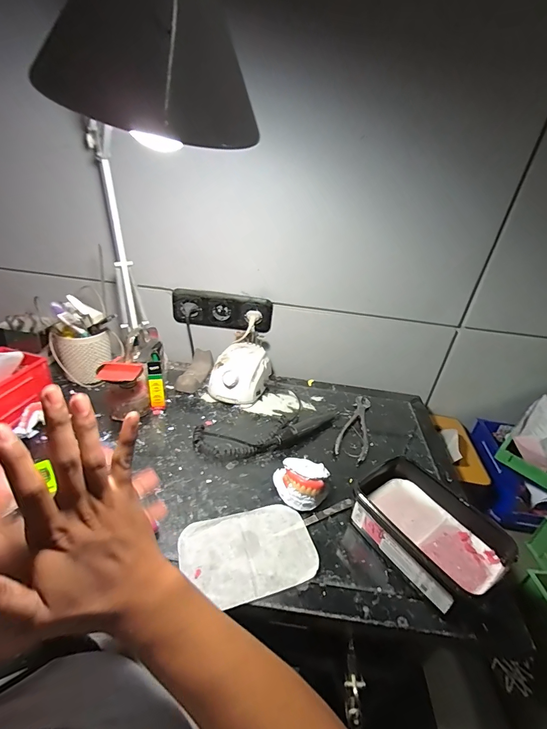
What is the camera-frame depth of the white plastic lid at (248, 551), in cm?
45.7
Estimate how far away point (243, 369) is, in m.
0.709
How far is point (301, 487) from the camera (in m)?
0.511
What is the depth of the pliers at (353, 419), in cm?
69.7
